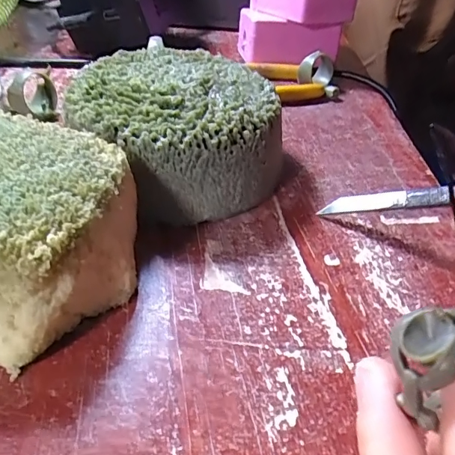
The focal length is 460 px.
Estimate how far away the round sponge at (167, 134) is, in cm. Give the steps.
Endpoints: (64, 121), (282, 121)
Actual span ≈ 10.7 cm
Apparent span = 282 - 64 = 218 px
Depth = focal length · actual span / apparent span = 460 · 10.7 / 218 = 22.6 cm
